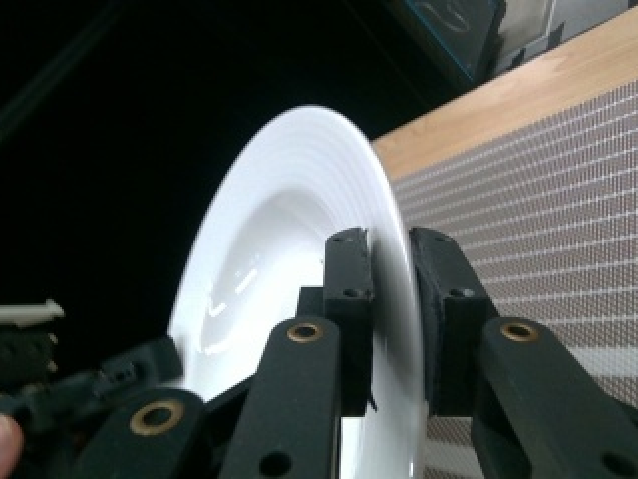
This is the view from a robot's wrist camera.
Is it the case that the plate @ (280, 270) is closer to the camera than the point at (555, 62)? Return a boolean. True
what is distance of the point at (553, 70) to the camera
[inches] 10.9 in.
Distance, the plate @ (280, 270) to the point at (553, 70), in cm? 22.7 cm.
